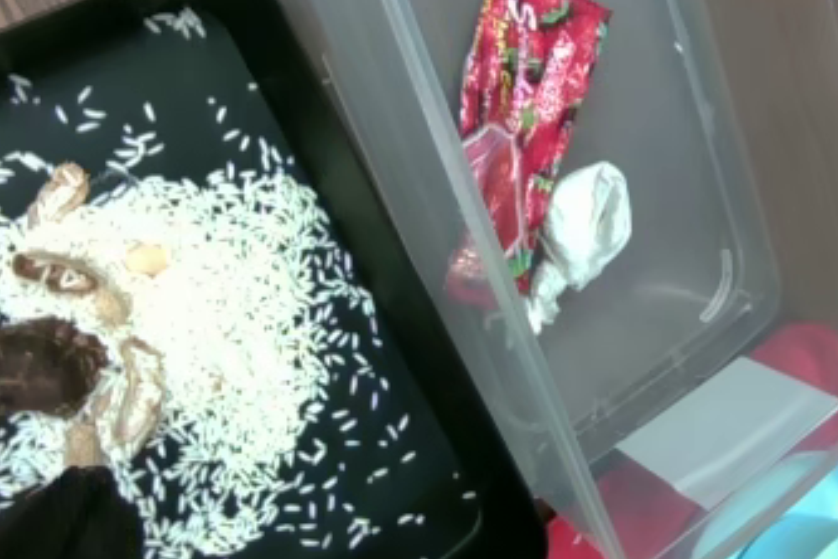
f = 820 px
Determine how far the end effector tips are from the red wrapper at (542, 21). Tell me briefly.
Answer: The Euclidean distance from the gripper fingertips to the red wrapper at (542, 21) is 0.26 m.
